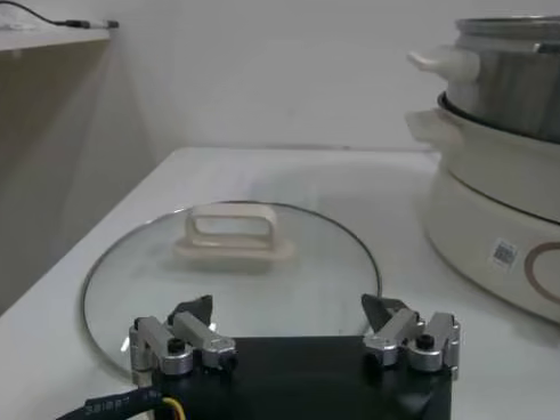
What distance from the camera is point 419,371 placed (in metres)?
0.153

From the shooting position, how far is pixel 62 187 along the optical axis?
78.3 centimetres

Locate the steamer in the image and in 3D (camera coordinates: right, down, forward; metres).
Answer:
(551, 80), at (0.178, -0.085, 0.249)

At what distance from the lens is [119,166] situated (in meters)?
0.751

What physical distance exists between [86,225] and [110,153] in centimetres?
19.2

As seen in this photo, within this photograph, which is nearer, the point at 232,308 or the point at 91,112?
the point at 232,308

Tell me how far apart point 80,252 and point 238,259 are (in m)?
0.179

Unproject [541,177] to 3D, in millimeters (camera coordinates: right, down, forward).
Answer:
(188, -23, 273)

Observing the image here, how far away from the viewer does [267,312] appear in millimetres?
326

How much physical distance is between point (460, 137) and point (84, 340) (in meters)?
0.358

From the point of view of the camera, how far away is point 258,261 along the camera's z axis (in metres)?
0.388

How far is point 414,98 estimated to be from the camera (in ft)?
2.145

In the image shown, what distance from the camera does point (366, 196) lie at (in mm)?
529

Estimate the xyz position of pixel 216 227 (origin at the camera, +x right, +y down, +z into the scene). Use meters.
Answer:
(-0.066, 0.018, 0.382)

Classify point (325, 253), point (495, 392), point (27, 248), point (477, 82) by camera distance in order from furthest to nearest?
point (27, 248)
point (325, 253)
point (477, 82)
point (495, 392)

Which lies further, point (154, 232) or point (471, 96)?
point (154, 232)

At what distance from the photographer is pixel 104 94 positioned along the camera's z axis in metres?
0.686

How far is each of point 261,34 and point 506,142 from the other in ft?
1.516
